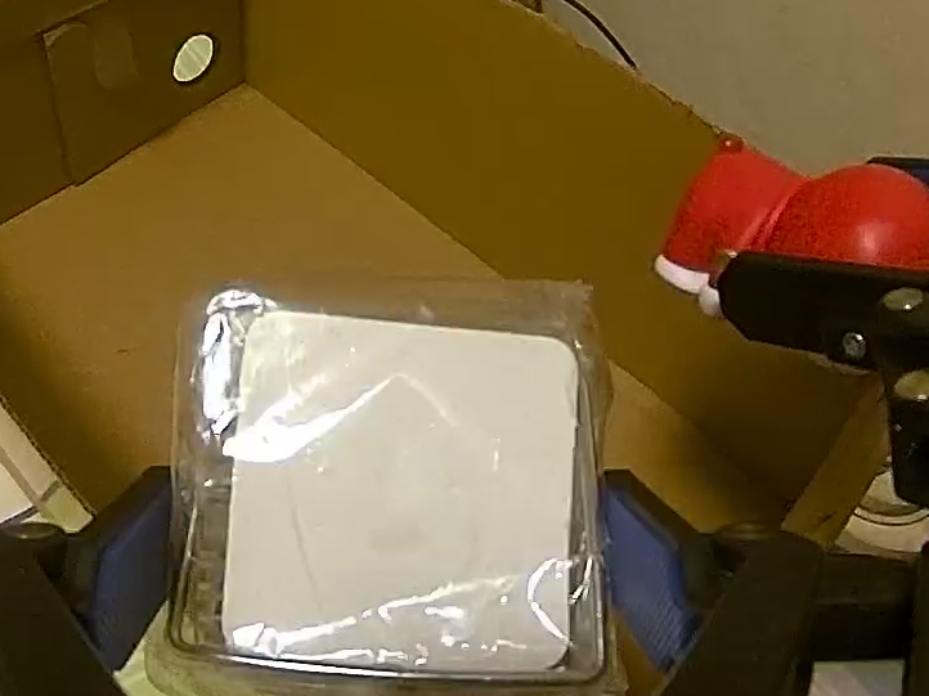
Along the image's vertical axis, the cardboard box at (43, 189) is displaced from the white card in this direction: up.
For the white card versus the red toy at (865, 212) in the camera frame, the vertical direction is down.
from the camera's view, the white card is, relative to the cardboard box at (43, 189), on the right.
The cardboard box at (43, 189) lies, in relation to the red toy, on the left side of it in the image.
the red toy is the destination; in depth from the camera, the cardboard box at (43, 189) goes closer
In distance from the camera, the white card compared with the cardboard box at (43, 189) is closer.
